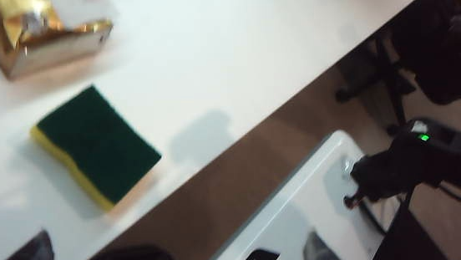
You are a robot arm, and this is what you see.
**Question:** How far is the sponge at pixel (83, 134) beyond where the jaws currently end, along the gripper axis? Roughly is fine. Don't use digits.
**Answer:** twenty-two centimetres

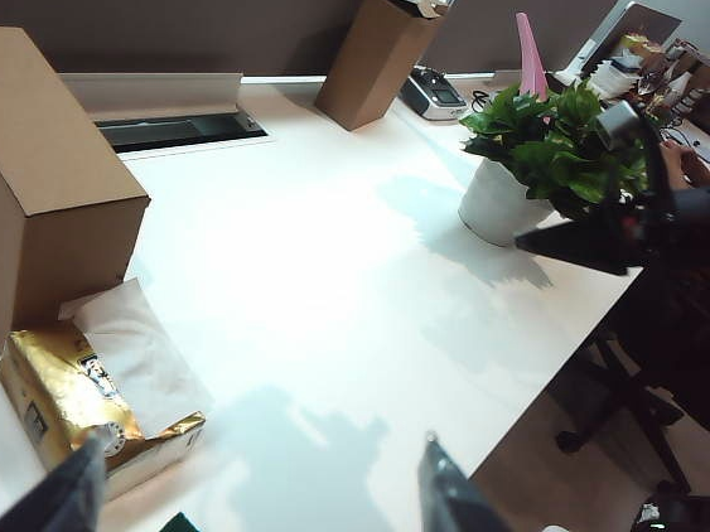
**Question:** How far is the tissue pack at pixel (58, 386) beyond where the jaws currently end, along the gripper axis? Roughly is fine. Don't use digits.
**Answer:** twenty-four centimetres

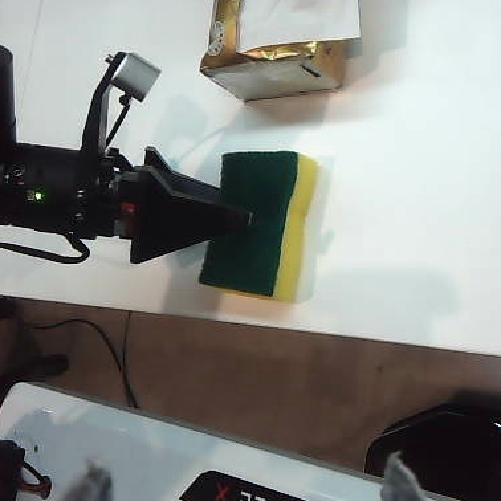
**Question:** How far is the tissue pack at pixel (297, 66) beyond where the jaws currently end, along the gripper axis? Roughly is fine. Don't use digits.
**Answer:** thirty-five centimetres

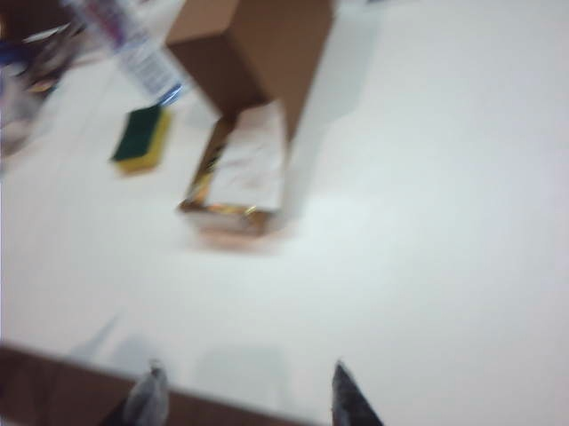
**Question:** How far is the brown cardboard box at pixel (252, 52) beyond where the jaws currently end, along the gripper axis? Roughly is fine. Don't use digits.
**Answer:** forty-one centimetres

